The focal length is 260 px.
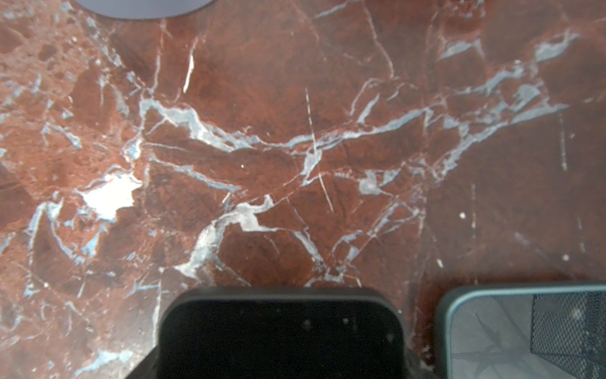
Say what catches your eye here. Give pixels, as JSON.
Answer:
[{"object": "phone", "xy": [279, 360]}]

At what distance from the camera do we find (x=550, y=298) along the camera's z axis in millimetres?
98

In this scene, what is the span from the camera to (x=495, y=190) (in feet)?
0.351

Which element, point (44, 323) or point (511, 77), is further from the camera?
point (511, 77)

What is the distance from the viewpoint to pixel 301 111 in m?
0.102

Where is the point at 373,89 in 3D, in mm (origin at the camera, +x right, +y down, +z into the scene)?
(26, -35, 105)

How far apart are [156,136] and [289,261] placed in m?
0.066

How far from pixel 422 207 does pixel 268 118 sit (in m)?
0.066

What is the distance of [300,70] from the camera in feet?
0.338

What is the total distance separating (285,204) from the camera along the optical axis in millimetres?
99

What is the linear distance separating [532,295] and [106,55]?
17.3 cm

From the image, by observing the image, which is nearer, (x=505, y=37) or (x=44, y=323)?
(x=44, y=323)

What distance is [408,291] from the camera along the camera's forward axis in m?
0.102

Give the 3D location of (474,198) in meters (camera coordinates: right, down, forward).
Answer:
(0.063, 0.003, 0.106)

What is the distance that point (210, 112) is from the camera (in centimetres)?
9.9

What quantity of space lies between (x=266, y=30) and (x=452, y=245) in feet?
0.339

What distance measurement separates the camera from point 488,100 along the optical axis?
109 millimetres
